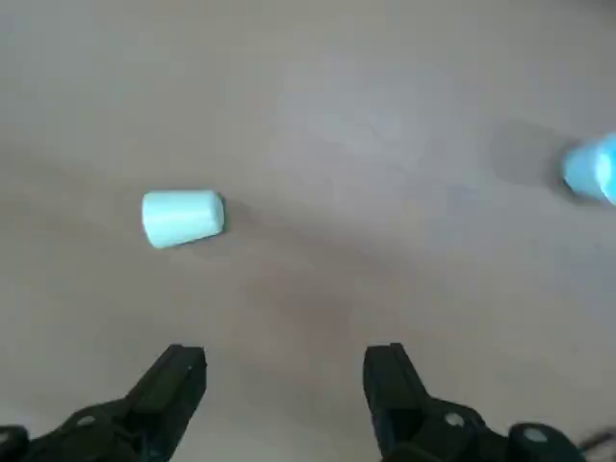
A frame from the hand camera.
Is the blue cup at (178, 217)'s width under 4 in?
Yep
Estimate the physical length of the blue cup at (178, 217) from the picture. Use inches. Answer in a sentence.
I'd say 3.8 in.
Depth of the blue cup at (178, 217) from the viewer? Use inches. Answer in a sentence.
The camera is 18.0 in from the blue cup at (178, 217).
